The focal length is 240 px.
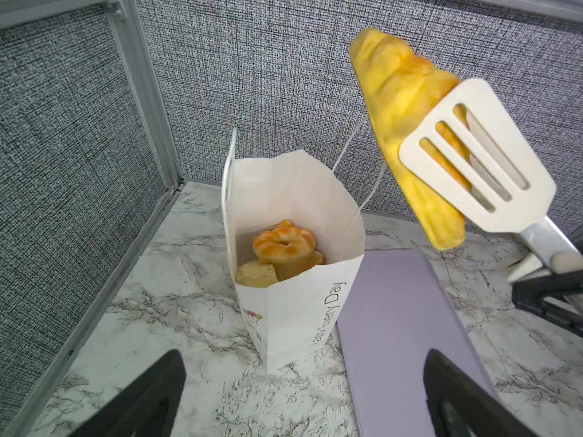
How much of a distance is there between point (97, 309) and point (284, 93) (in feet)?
1.905

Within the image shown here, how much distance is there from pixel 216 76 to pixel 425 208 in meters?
0.545

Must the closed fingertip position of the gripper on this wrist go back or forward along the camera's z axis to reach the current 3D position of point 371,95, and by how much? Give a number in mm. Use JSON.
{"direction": "forward", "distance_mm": 65}

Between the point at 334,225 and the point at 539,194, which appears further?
the point at 334,225

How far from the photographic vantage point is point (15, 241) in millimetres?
374

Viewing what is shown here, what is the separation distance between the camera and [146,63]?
1.758 ft

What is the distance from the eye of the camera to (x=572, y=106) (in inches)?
19.21

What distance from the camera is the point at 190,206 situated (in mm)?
651

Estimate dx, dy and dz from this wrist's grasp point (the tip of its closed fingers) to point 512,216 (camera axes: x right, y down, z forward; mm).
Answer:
(130, -54, 49)

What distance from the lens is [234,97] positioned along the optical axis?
57.8cm

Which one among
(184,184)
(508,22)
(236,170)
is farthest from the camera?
(184,184)

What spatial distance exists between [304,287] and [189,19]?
52.4cm

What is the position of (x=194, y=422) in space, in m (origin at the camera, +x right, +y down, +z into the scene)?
(-0.147, 0.291, 0.372)

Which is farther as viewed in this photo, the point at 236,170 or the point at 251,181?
the point at 251,181

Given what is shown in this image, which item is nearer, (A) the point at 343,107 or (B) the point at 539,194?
(B) the point at 539,194

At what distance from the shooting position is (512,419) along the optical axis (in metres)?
0.065

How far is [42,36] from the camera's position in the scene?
0.369 m

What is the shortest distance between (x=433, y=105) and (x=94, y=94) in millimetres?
569

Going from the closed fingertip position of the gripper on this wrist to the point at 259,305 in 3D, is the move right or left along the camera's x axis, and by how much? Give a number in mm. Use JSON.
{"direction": "left", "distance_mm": 36}

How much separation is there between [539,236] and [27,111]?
58.8 centimetres

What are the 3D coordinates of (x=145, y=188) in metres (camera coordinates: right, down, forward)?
(-0.376, -0.072, 0.649)

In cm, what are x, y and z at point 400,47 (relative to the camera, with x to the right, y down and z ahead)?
(6.8, -9.9, 15.1)

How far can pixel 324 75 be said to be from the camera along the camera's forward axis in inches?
20.51

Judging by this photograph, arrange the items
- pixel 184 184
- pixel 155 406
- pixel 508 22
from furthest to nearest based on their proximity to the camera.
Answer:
pixel 184 184 > pixel 508 22 > pixel 155 406

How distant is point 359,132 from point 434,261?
356 millimetres

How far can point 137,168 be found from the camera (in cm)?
60.8

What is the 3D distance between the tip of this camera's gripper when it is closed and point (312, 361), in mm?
397
